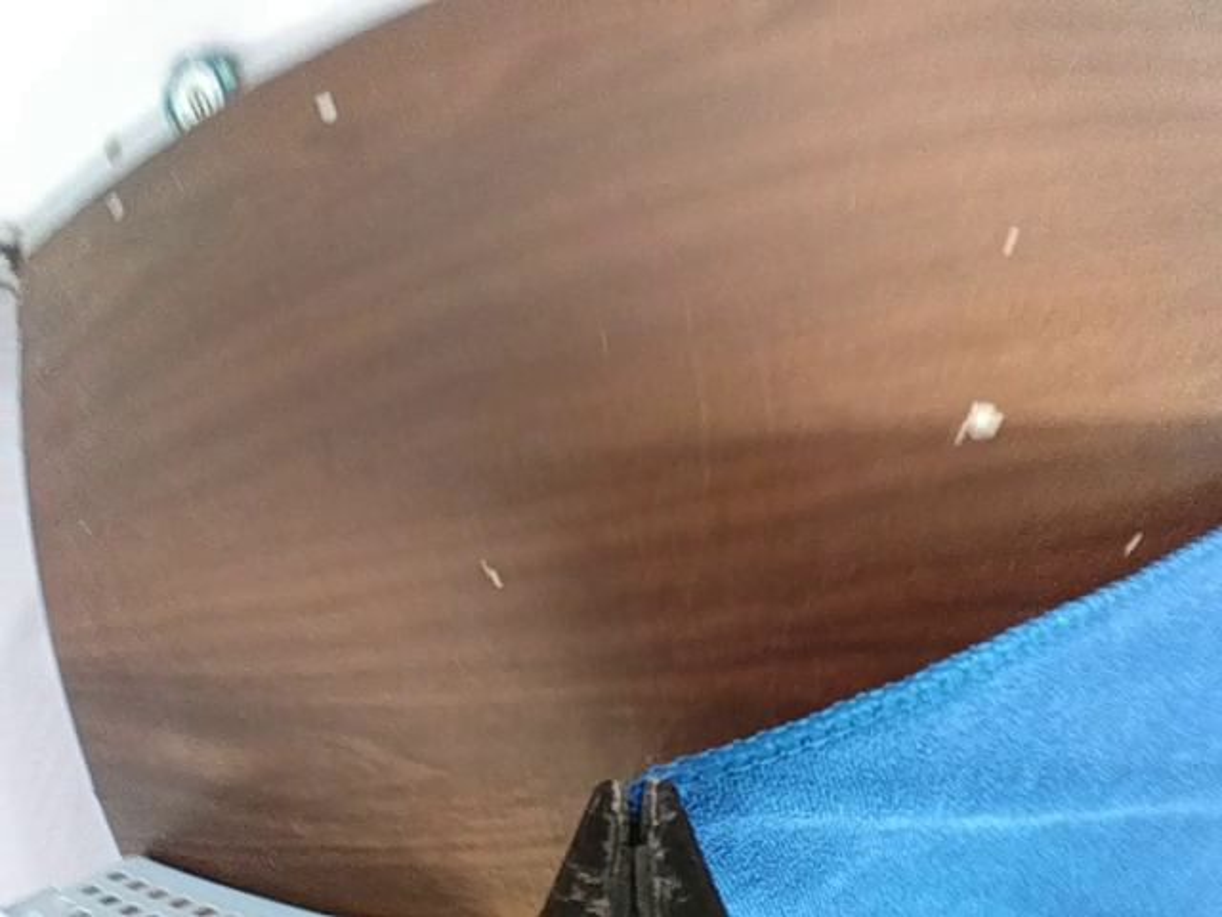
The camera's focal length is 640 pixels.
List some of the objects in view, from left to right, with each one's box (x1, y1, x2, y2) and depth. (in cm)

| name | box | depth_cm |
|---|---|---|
| round green white object | [164, 52, 241, 136] | 18.9 |
| white crumb | [955, 401, 1004, 447] | 13.8 |

